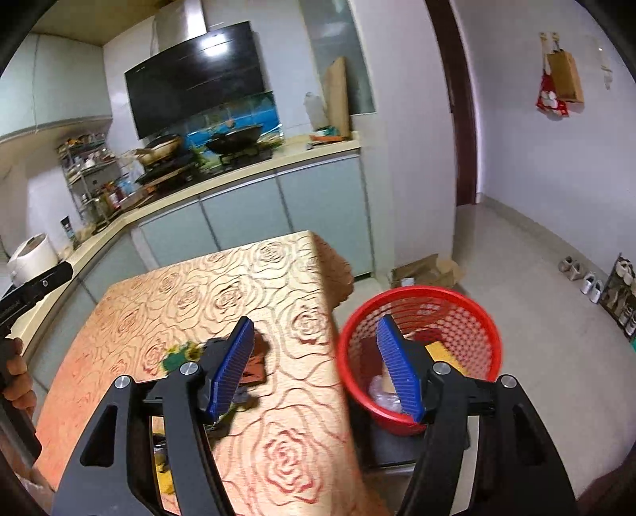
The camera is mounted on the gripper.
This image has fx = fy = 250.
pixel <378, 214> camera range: 106.0 cm
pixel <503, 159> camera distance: 147.0 cm
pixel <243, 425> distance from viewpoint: 21.0 cm
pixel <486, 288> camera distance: 110.9 cm
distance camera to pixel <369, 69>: 60.9 cm
